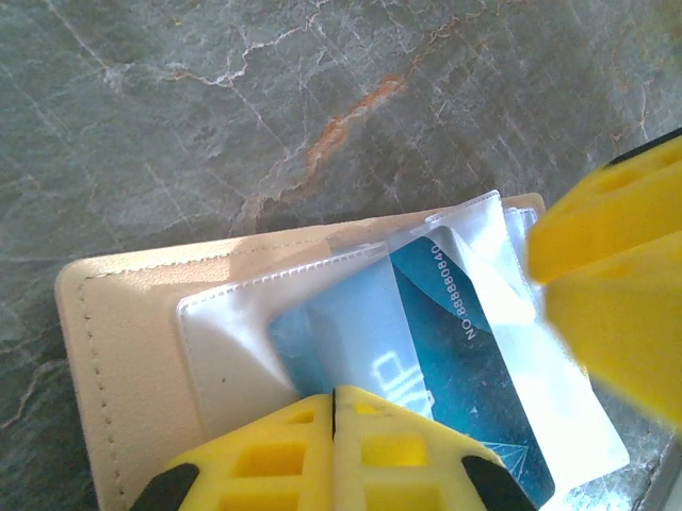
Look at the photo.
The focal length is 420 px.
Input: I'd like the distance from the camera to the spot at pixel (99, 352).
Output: Looks like 74 millimetres.
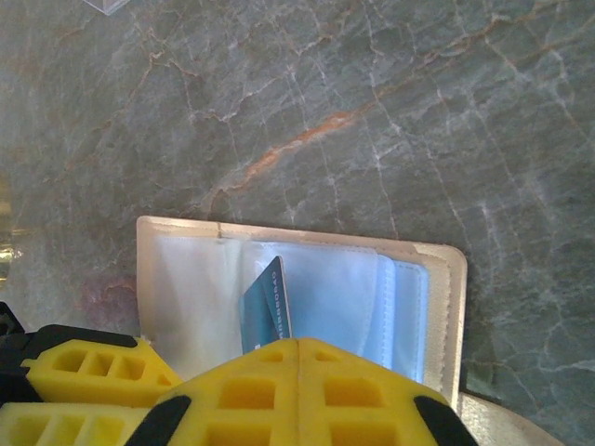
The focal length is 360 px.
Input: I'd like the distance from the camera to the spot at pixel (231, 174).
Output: Looks like 161 millimetres.
